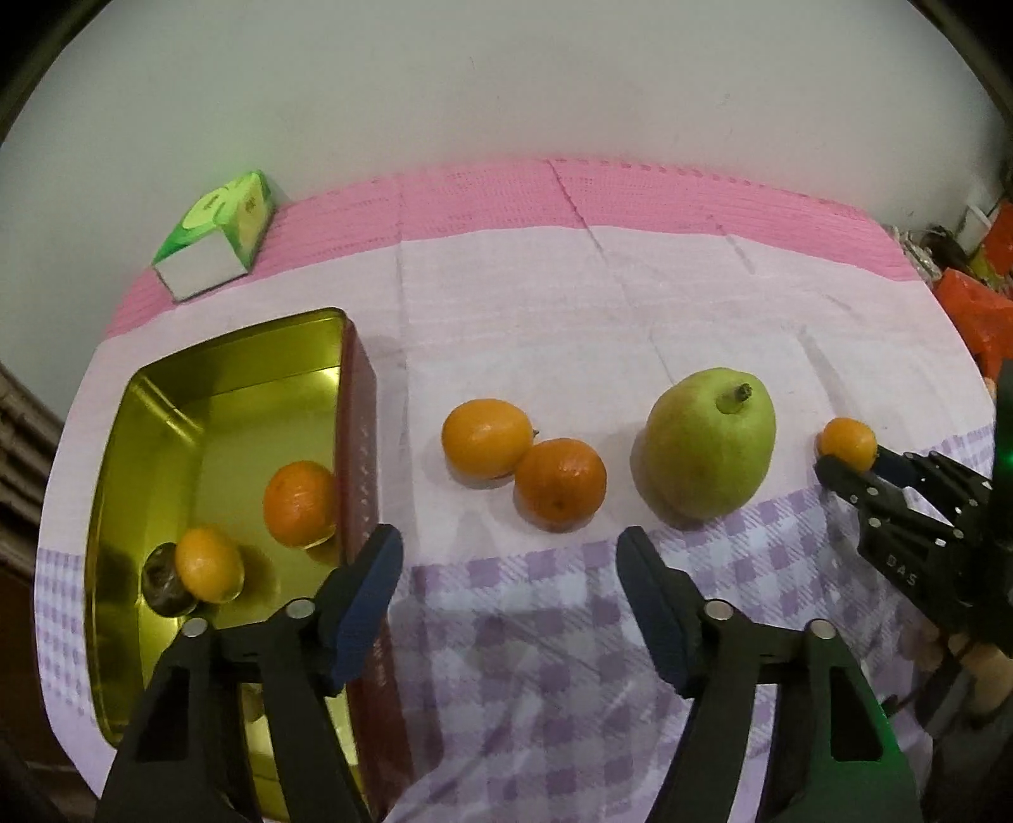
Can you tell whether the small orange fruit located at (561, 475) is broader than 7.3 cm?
No.
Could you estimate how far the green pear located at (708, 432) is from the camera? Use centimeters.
About 13.3 cm.
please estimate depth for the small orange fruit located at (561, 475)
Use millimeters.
About 149 mm.
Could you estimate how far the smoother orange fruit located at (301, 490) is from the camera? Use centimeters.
About 14.4 cm.
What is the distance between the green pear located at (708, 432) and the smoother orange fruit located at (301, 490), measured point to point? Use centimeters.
About 16.3 cm.
